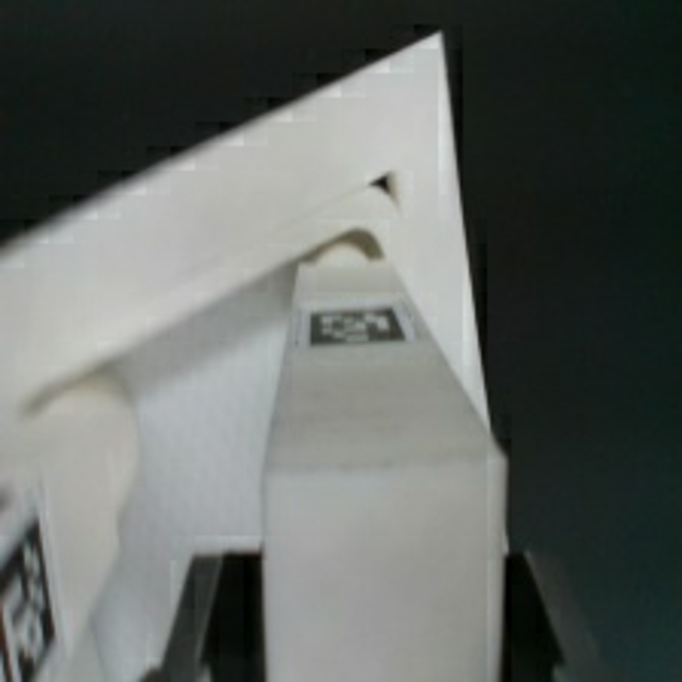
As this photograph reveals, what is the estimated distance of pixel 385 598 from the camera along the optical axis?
6.7 cm

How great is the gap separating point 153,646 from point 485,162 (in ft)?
0.587

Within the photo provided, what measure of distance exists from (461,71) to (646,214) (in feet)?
0.281

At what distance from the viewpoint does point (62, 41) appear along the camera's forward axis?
0.178 meters

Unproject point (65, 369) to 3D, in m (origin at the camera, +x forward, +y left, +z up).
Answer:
(0.166, 0.096, -0.007)

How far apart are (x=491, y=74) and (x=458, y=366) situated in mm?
68

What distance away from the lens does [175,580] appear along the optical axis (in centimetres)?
20.3

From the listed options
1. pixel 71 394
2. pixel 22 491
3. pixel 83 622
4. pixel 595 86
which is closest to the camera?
pixel 22 491

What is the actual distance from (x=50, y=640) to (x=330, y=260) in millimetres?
103

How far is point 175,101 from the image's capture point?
18.3cm

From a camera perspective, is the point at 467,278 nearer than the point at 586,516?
Yes

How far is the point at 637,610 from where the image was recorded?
0.720 feet

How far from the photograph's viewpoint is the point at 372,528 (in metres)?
0.066

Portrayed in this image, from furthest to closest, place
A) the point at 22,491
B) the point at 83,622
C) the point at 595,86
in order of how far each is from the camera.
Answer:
the point at 595,86, the point at 83,622, the point at 22,491

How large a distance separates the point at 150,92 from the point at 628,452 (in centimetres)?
21.5

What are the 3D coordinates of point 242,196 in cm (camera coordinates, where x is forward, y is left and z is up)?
(16.2, 3.5, 2.6)

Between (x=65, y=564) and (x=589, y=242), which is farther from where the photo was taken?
(x=589, y=242)

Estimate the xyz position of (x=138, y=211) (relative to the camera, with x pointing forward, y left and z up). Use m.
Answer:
(0.161, 0.069, 0.023)

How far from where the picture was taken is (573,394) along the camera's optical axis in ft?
0.677

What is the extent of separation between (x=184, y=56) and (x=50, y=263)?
63 millimetres

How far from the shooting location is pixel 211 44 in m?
0.182

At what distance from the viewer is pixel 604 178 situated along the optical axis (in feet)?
0.647

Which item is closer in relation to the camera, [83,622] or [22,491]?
[22,491]
